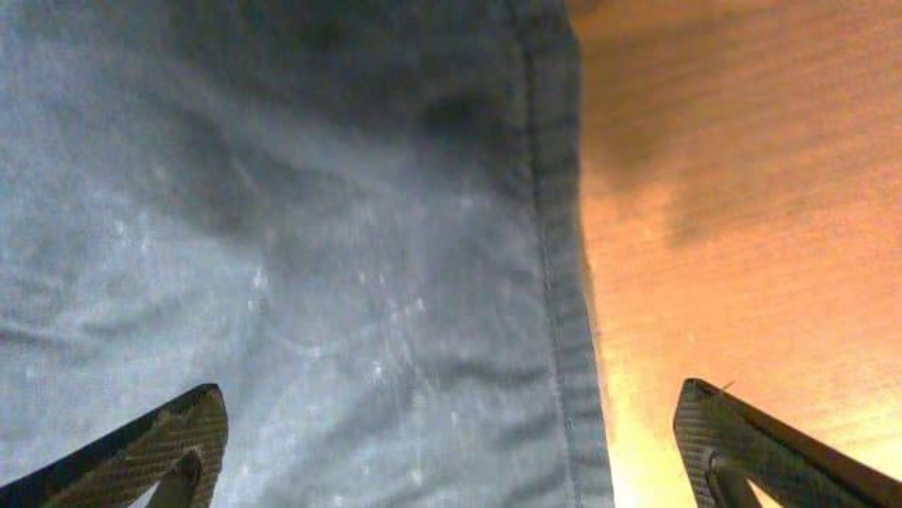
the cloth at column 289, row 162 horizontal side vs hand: left
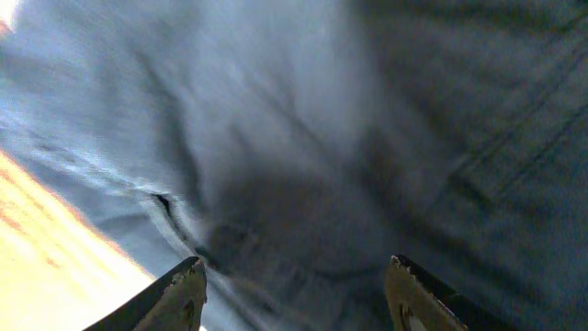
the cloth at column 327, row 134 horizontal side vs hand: right
